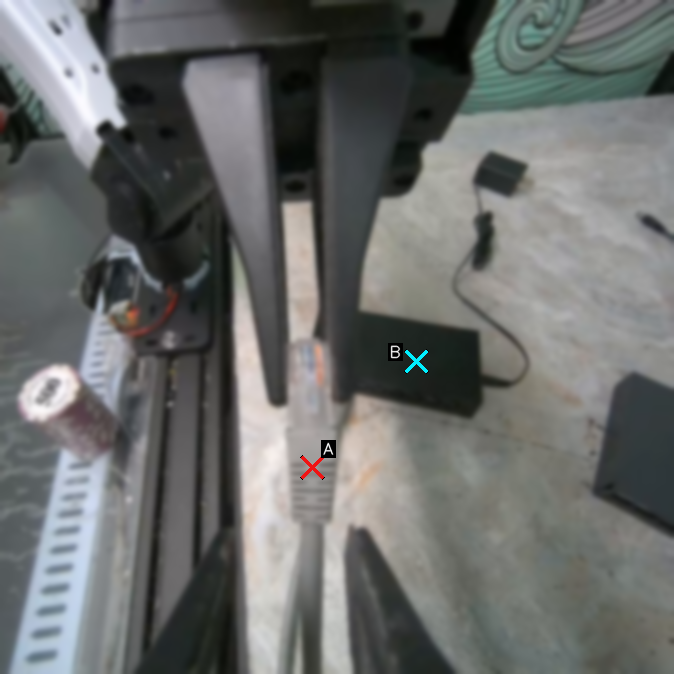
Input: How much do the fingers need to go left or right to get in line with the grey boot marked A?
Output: 0.7cm right
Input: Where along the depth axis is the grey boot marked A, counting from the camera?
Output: 9.6cm
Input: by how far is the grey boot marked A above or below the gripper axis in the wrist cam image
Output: 1.6cm up
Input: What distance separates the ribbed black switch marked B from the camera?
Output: 31.4cm
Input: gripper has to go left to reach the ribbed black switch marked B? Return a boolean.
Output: false
